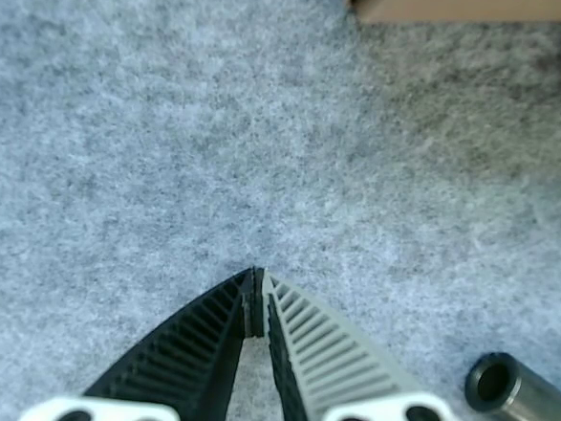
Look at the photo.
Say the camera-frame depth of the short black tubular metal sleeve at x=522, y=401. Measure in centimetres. About 10.4 cm
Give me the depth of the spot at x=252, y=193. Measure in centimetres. About 10.2 cm
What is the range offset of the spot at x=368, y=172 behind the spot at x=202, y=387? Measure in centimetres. About 2.1 cm
